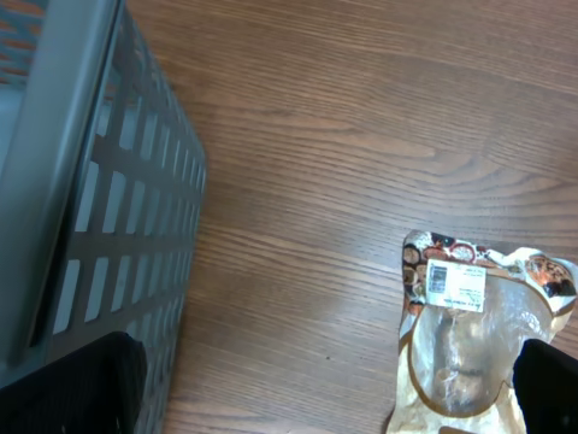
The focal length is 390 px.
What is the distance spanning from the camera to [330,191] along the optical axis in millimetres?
376

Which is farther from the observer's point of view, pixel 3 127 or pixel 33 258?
pixel 3 127

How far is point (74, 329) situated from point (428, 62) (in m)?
0.373

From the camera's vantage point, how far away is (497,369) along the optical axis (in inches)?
12.21

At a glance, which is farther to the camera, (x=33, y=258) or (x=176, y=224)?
(x=176, y=224)

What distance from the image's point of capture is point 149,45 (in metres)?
0.403

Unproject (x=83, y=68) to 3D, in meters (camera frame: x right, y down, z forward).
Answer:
(-0.055, -0.040, 0.110)

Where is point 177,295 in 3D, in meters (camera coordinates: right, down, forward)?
(-0.088, 0.063, 0.323)

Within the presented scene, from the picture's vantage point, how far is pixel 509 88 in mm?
370

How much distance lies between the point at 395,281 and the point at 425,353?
7.0 centimetres

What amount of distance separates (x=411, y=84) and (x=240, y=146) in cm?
17.9

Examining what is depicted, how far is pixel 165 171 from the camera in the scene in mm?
235

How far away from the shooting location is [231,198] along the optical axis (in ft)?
1.258

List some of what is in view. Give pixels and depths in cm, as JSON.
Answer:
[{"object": "grey basket", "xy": [72, 181], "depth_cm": 11.2}]

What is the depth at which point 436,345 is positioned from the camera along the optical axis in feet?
1.102

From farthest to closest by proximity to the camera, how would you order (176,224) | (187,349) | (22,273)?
1. (187,349)
2. (176,224)
3. (22,273)

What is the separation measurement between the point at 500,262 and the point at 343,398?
0.618 ft

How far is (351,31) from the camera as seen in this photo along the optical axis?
0.388 m
